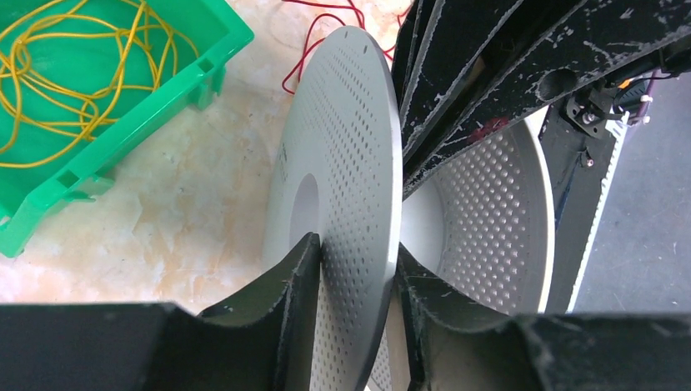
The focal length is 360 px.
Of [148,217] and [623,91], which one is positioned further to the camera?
[623,91]

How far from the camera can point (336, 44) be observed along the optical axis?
0.508ft

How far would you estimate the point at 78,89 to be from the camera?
0.782 ft

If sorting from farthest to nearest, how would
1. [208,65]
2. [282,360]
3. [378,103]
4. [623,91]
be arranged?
[623,91] > [208,65] > [378,103] > [282,360]

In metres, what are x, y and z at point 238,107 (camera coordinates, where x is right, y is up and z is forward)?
(-0.083, 0.069, 0.282)

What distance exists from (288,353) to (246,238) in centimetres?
21.1

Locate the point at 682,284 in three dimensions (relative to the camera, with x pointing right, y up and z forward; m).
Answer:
(0.469, -0.124, 0.488)

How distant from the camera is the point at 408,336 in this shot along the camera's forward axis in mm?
80

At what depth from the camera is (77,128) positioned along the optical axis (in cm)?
23.6

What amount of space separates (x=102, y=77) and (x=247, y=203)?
0.128m

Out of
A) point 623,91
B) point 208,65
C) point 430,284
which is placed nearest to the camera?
point 430,284

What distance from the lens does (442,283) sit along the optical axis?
94mm

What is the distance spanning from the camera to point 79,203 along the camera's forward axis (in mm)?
239

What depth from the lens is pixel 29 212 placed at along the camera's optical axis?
0.565 feet

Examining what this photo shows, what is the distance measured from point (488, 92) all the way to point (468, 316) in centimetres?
6.0

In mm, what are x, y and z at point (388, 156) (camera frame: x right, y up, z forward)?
(13, 12, 107)

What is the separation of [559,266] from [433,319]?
407 millimetres

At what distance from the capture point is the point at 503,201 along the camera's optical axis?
153mm

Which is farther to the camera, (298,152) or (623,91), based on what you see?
(623,91)

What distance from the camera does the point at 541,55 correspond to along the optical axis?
0.085 m

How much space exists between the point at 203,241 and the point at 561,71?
24.8cm

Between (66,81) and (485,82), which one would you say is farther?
(66,81)

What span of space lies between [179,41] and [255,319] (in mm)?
250
